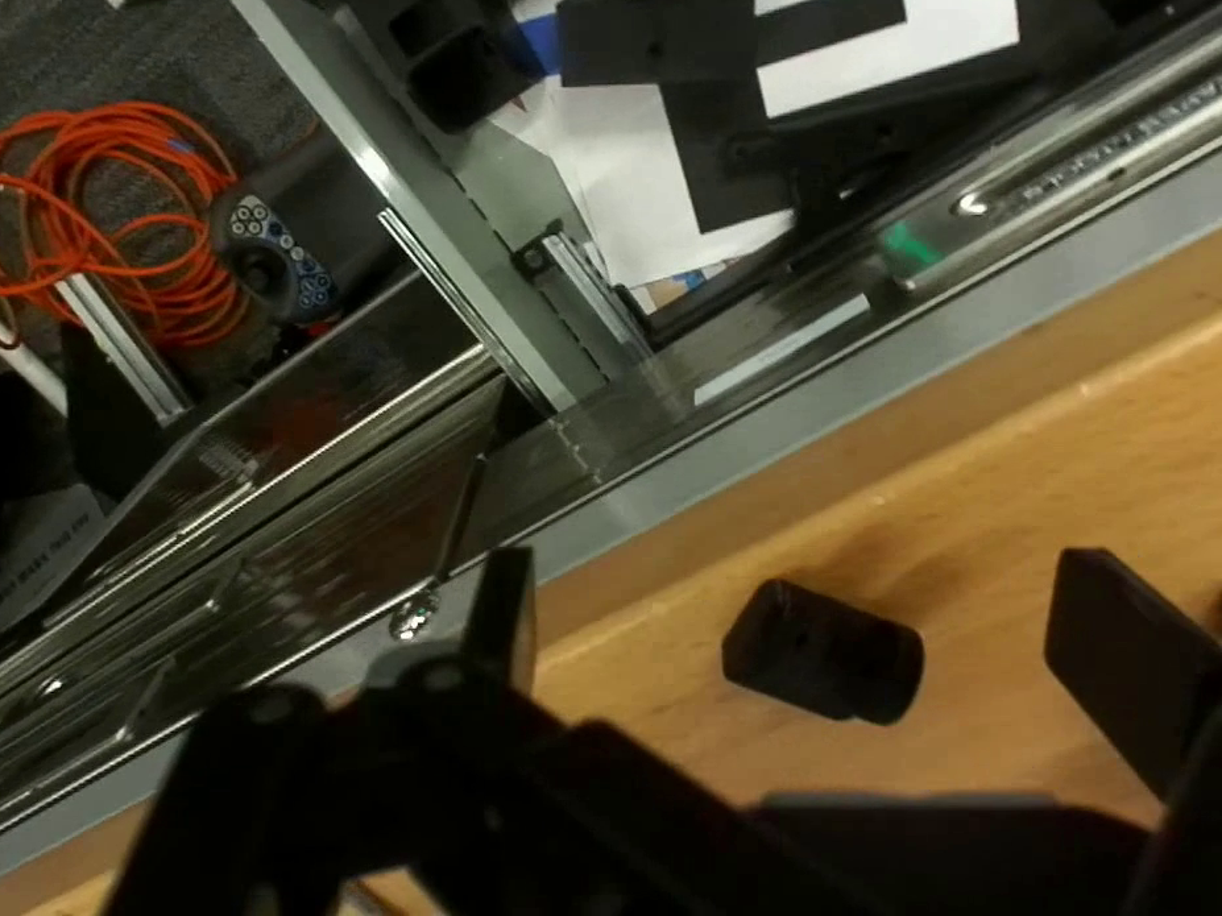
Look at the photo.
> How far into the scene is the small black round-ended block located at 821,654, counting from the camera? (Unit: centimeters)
roughly 23.3 centimeters
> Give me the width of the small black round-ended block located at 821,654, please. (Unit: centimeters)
roughly 2.9 centimeters
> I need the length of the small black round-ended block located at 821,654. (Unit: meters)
roughly 0.047 meters
